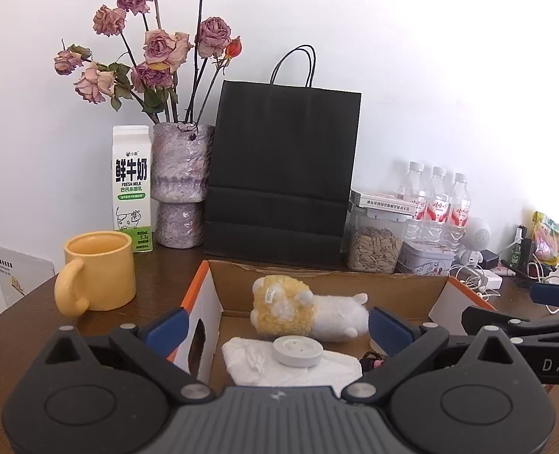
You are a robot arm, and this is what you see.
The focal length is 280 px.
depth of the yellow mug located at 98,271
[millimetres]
274 millimetres
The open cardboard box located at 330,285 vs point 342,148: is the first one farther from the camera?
No
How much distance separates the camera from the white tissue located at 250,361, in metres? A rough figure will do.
0.19 metres
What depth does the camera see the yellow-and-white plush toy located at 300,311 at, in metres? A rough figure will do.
0.22 metres
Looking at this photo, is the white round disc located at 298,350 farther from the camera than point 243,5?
No
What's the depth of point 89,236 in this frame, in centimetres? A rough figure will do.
33 centimetres
